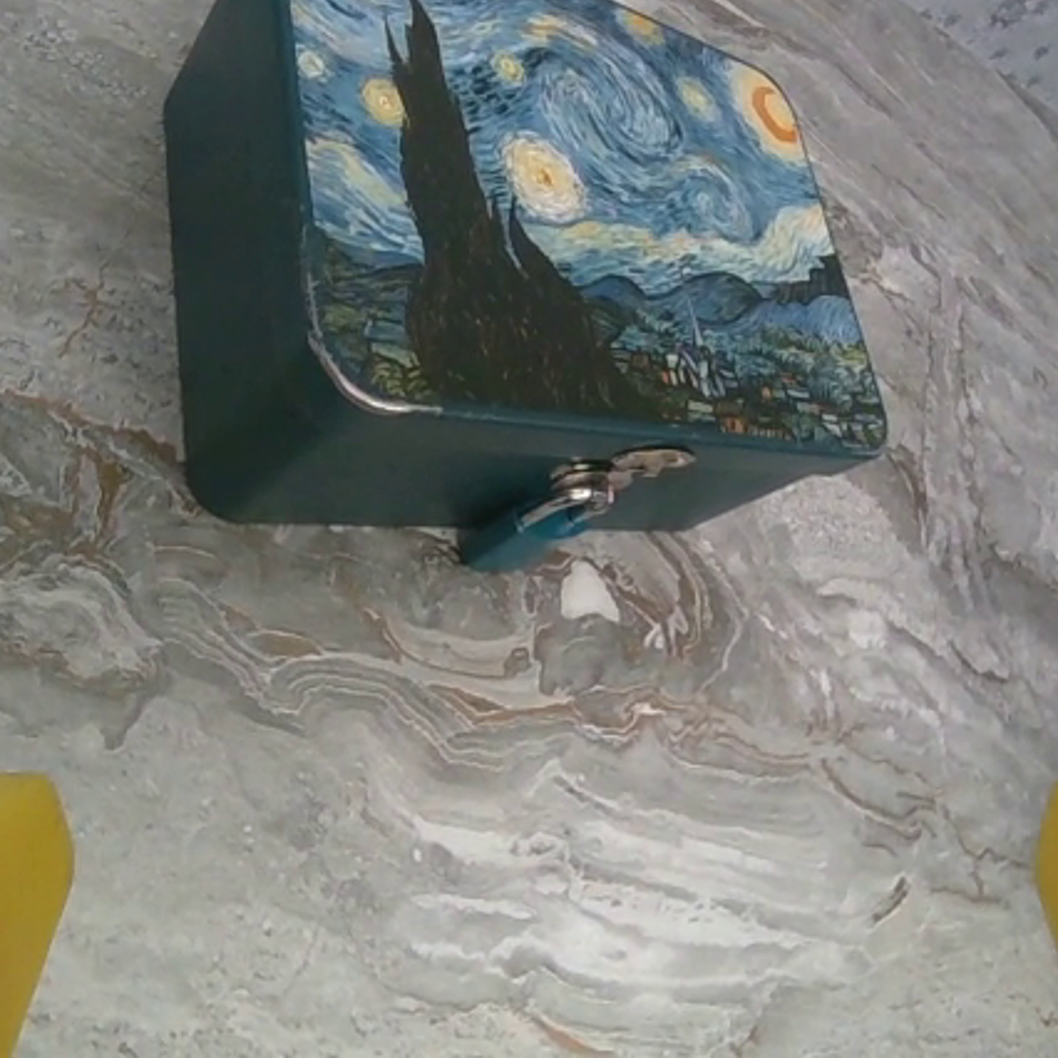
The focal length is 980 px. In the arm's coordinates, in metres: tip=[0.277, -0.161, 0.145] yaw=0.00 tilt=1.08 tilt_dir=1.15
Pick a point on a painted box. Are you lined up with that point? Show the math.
Painted box: at (550, 214)
Where the gripper would land, going straight down: (136, 905)
Offset right in the picture ~ 0.039 m
Offset up in the picture ~ 0.137 m
Picture right, in the arm's axes = (cos(yaw), sin(yaw)) = (cos(0.00), sin(0.00)) = (1.000, 0.000)
Picture up, in the arm's axes = (-sin(yaw), cos(yaw)) = (0.000, 1.000)
Move = offset right * picture right + offset up * picture up = 0.039 * (1.000, 0.000) + 0.137 * (0.000, 1.000) = (0.039, 0.137) m
Target = tip + move = (0.277, -0.161) + (0.039, 0.137) = (0.316, -0.024) m
Length of the move = sqrt(0.039**2 + 0.137**2) = 0.142 m
Lined up (within 0.02 m)? 0.142 >= 0.02, so no
